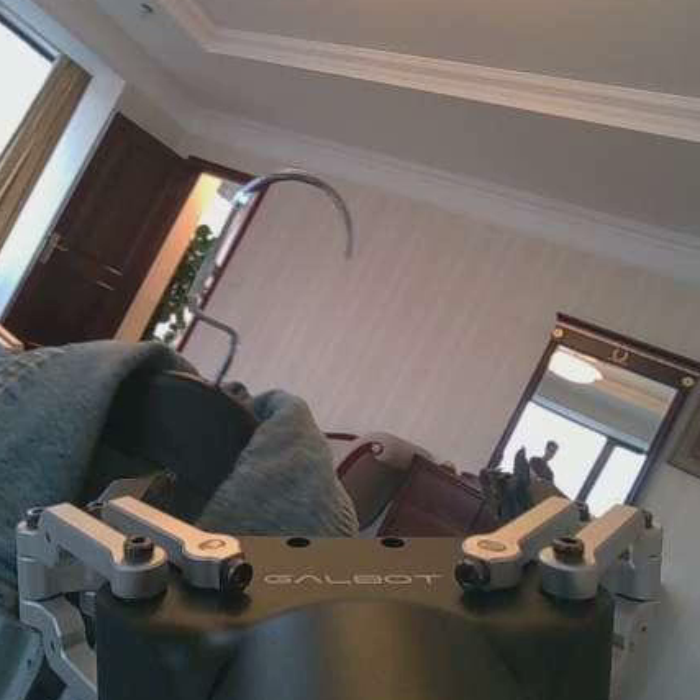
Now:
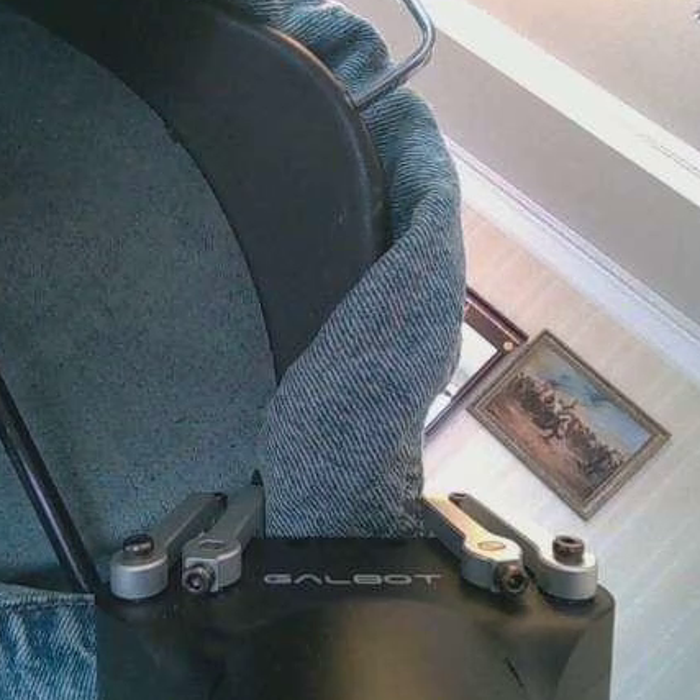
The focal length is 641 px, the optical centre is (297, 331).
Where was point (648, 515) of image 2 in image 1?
out of view
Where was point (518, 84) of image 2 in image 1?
[591, 121]
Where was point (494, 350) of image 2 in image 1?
[674, 390]
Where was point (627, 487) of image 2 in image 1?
out of view
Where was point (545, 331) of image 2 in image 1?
out of view
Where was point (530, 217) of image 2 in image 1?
[656, 242]
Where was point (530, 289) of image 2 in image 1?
[687, 314]
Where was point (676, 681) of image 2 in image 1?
out of view
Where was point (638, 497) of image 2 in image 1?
out of view
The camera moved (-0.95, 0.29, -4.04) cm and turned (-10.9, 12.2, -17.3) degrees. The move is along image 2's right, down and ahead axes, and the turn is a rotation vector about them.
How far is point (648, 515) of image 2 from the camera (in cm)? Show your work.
Same point in image 1: out of view, so can't triangulate
Estimated depth ~ 315.9 cm
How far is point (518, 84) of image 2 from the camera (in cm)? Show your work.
Same point in image 1: (591, 121)
Lens distortion: small
Without the rotation = (591, 121) rotated by (10.9, -12.2, 17.3) degrees = (519, 80)
Disparity in y = 80 - 84 = -4 px, too small to triangulate
Estimated depth ~ 277.2 cm
